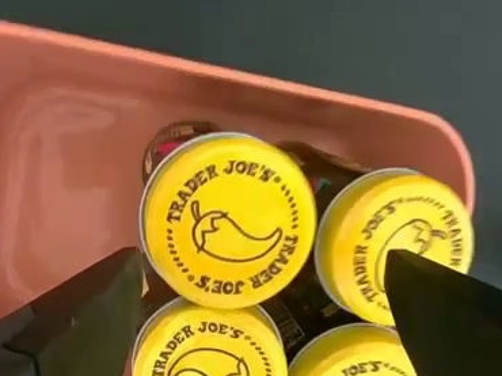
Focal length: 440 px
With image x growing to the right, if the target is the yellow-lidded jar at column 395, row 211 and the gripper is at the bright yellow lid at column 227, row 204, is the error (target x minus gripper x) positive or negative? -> positive
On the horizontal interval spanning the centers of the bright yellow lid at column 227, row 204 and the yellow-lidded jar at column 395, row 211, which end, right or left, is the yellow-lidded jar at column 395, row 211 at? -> right
